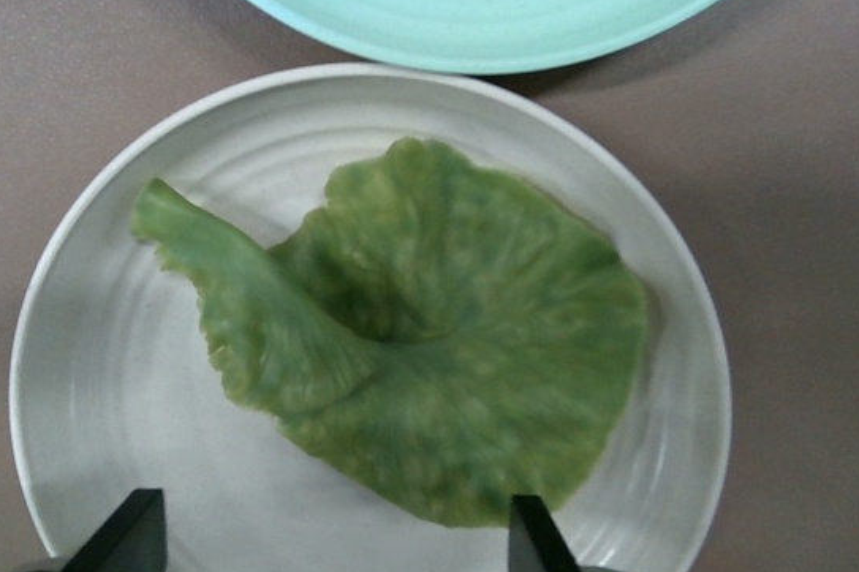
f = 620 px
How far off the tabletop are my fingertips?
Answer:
The drop is 0.036 m.
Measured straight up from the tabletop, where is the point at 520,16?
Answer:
It's 0.017 m up.
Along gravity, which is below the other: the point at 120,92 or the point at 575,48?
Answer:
The point at 120,92 is lower.
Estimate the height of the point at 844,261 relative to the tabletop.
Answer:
It's 0.000 m up.
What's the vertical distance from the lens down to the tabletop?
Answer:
The camera is at 0.178 m.
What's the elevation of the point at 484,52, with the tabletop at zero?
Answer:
Its height is 0.023 m.
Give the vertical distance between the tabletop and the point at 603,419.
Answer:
Its height is 0.022 m.
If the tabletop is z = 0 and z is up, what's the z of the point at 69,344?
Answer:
Its height is 0.017 m.
